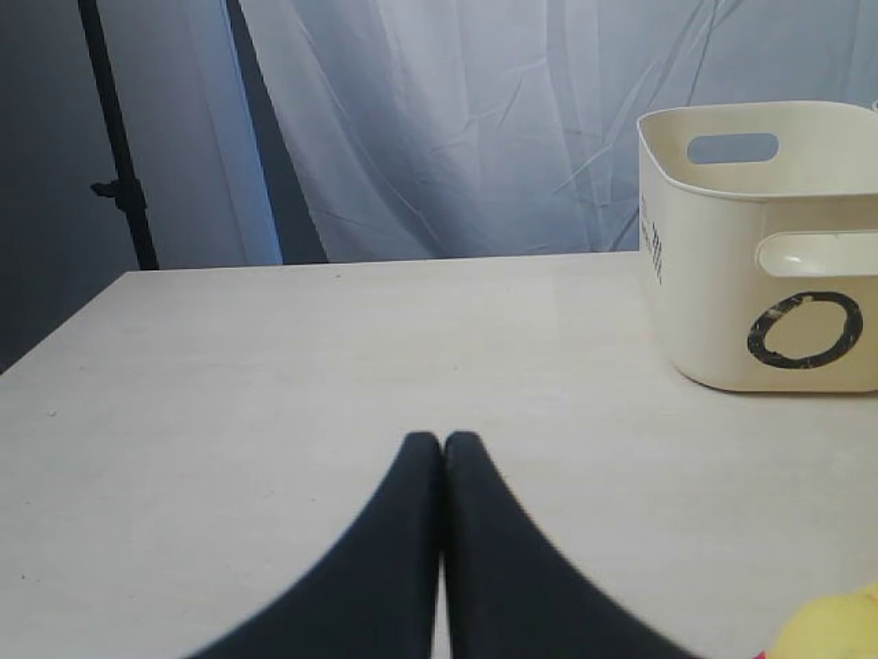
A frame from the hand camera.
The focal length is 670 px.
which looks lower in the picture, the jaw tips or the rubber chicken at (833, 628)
the rubber chicken at (833, 628)
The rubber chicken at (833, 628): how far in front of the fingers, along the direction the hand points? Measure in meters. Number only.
0.081
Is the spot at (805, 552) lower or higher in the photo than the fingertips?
lower
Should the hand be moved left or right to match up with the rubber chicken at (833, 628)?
right
